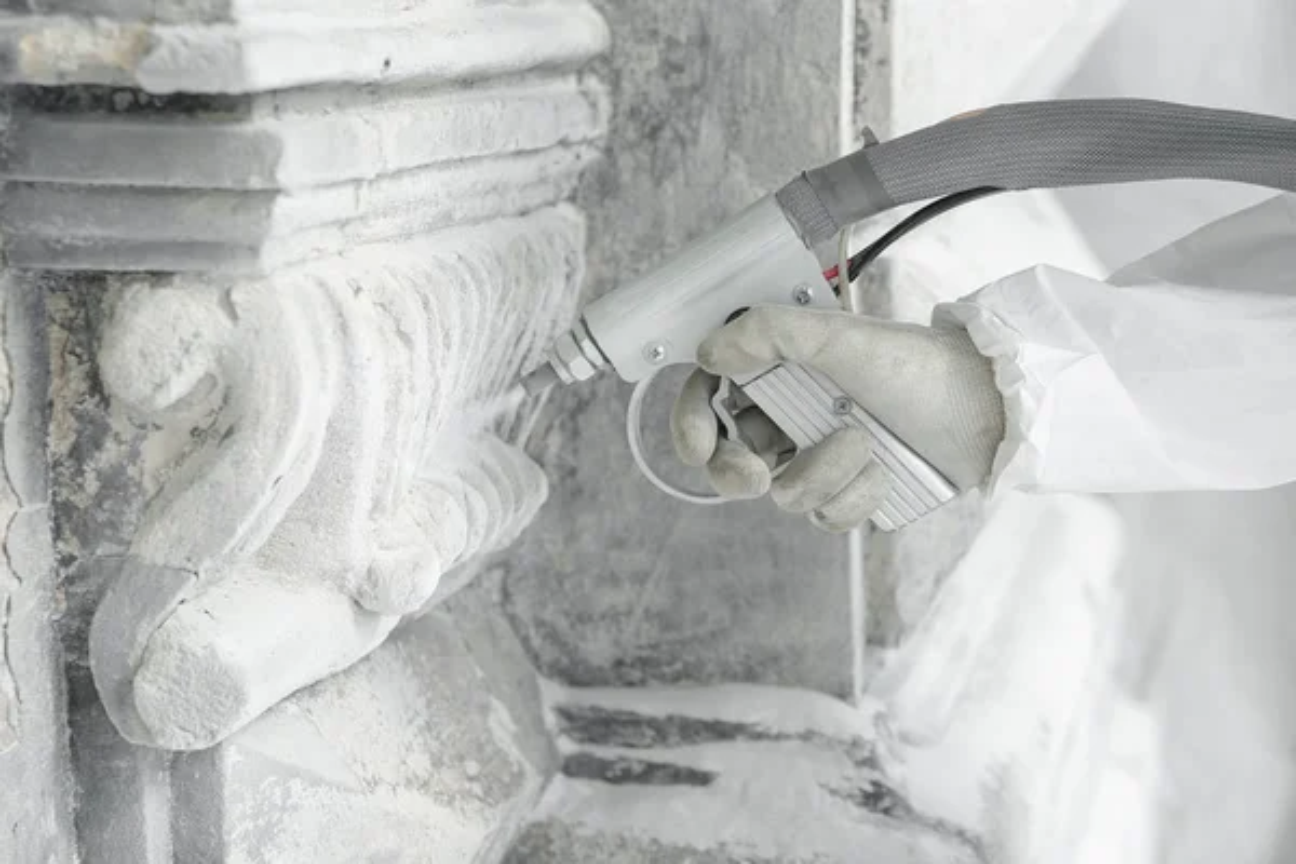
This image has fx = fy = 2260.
The overall length of the gun handle works out to 11 cm.
A gripper closing on the white work glove needs an opening of about 11 cm.
The width across the gun handle works out to 4 cm.
The true width of the carved stone decorative element near (316, 459) is 20 cm.
The object referred to as the carved stone decorative element near (316, 459) is roughly 32 cm long.
The estimated depth of the gun handle from the camera is 113 cm.
